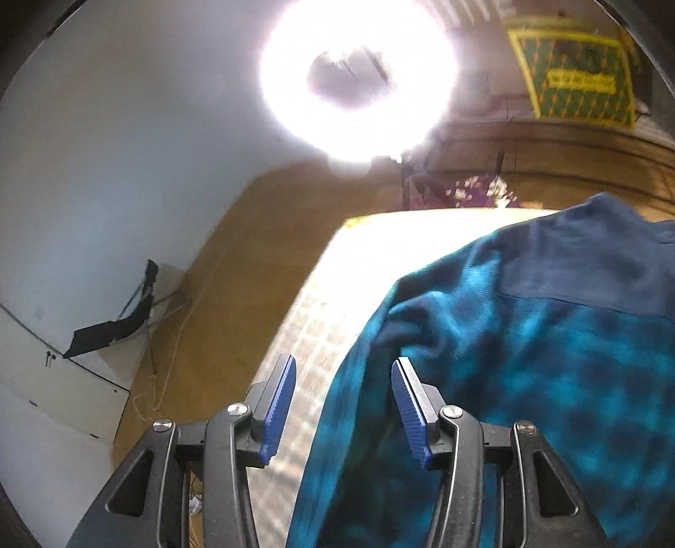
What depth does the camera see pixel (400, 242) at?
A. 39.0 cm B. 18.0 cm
A
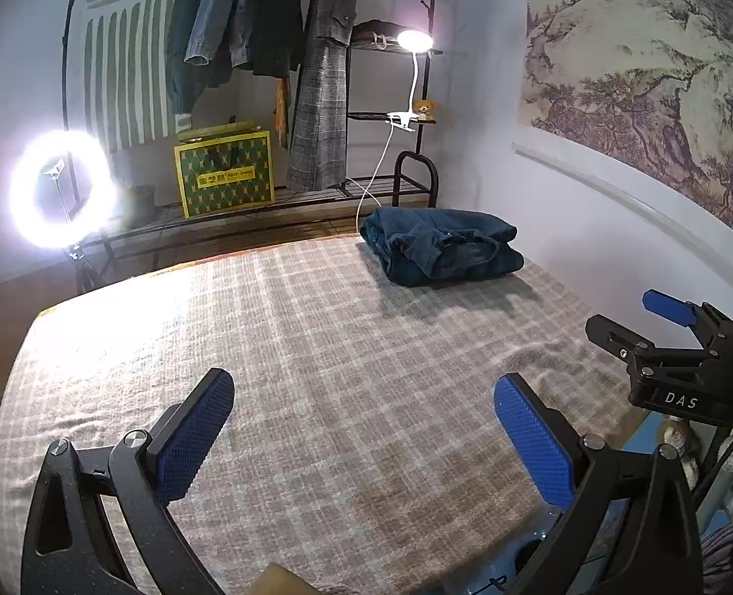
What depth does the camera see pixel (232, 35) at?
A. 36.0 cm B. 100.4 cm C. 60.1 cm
C
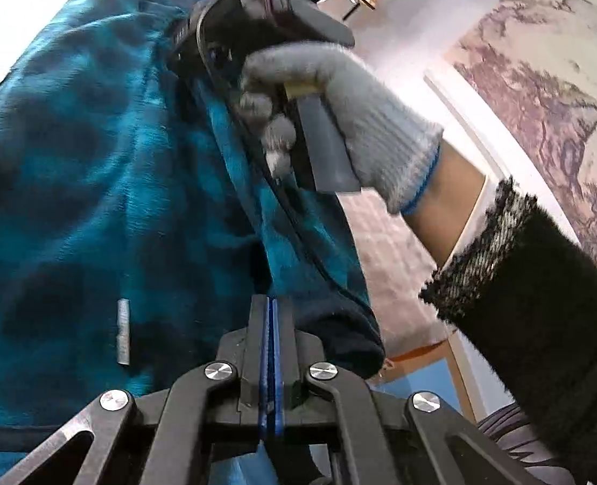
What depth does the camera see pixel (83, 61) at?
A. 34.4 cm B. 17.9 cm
B
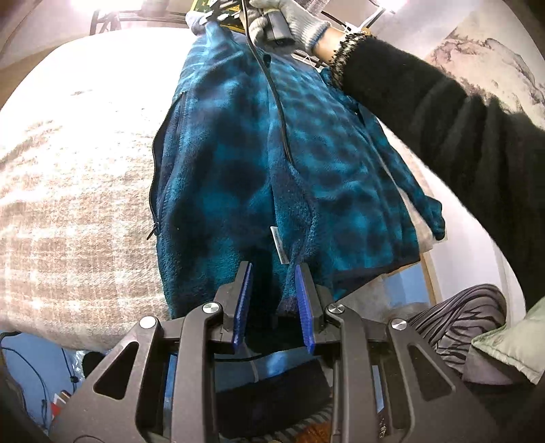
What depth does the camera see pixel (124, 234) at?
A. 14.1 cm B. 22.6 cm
A
